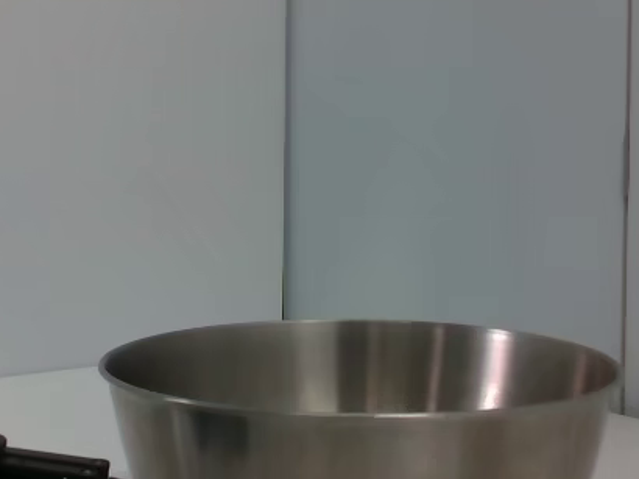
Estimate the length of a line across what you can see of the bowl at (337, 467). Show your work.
True size ≈ 17.9 cm
Edge pixels: (131, 468), (593, 468)
Apparent size = 593 - 131 = 462 px
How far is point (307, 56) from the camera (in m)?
1.001
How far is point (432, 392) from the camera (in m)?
0.492
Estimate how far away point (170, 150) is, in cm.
95.4
